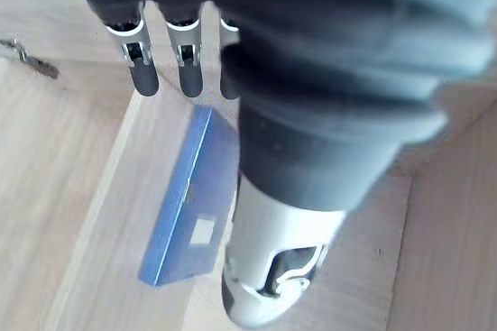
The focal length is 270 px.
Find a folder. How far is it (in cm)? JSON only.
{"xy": [181, 219], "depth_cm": 43.5}
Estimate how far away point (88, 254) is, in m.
0.332
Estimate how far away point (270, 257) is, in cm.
7.1
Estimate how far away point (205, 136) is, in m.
0.450
